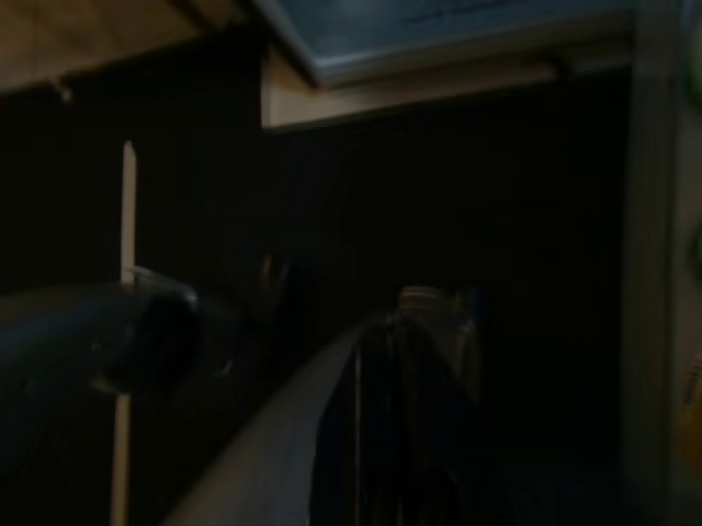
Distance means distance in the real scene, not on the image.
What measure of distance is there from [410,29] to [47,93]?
2.655 ft

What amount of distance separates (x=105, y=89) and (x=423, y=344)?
1.03m

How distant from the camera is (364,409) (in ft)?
0.26

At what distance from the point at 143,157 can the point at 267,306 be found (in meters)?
0.41

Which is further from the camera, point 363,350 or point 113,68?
point 113,68

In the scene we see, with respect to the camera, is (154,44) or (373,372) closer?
(373,372)

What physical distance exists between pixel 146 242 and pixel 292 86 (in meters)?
0.39

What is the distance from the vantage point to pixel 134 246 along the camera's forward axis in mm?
817

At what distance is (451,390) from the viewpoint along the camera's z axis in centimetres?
8.3

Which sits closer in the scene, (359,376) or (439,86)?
(359,376)

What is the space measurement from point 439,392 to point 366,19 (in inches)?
24.25

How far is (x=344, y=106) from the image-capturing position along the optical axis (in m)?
0.74

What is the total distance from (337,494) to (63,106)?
1.11 m

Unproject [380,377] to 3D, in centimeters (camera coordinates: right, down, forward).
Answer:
(0.5, 2.3, 8.5)

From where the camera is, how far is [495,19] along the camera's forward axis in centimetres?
60.3

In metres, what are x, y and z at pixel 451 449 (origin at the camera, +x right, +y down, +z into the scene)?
(0.016, 0.031, 0.070)

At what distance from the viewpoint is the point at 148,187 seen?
833 millimetres

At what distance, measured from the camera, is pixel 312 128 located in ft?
2.48

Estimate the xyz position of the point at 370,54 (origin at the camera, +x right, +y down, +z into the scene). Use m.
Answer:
(0.027, -0.300, 0.647)

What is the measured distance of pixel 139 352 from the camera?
31.1cm

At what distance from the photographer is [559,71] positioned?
2.156 ft
